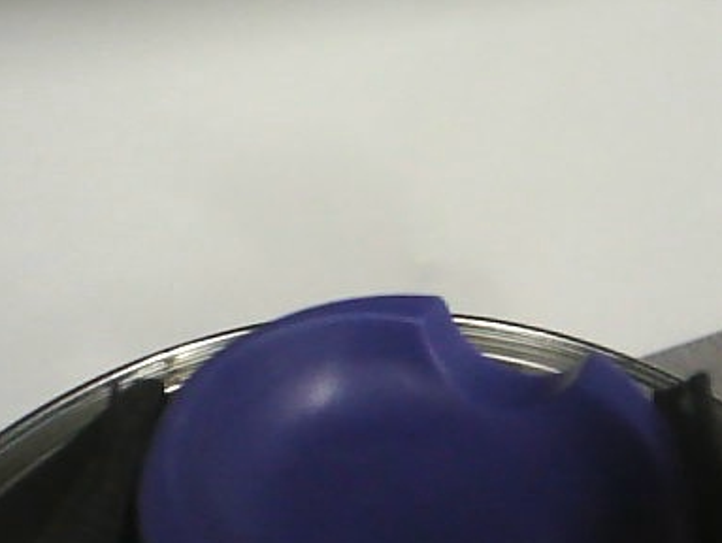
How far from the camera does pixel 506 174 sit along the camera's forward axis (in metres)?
0.45

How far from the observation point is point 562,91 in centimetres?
44.2

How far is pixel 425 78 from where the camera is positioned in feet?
1.34

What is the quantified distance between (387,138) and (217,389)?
0.32m

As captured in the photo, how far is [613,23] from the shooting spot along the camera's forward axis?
43.8cm

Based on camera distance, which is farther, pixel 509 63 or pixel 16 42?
pixel 509 63

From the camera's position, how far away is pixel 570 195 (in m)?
0.47

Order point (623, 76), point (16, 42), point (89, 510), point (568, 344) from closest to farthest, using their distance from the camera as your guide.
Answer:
point (89, 510)
point (568, 344)
point (16, 42)
point (623, 76)

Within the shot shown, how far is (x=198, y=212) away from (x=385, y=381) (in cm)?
28.9

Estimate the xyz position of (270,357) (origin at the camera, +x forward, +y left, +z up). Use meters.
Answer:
(0.115, 0.011, -0.010)

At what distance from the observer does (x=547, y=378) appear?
0.11m

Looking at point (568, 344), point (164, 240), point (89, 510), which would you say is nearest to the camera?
point (89, 510)

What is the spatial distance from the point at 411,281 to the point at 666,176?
0.15 m

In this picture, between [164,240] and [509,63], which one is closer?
[164,240]

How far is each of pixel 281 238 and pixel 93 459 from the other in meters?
0.32

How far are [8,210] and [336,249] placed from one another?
0.458 feet

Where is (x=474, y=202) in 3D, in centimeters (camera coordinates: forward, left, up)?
(44.8, -5.5, 3.3)

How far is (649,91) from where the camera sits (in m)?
0.46

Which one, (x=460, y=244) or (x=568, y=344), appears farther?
(x=460, y=244)

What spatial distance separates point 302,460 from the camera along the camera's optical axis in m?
0.11

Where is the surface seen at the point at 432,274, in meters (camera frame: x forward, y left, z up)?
(0.455, -0.035, -0.001)

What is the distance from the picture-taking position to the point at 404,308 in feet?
0.39

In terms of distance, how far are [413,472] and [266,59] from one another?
0.29m
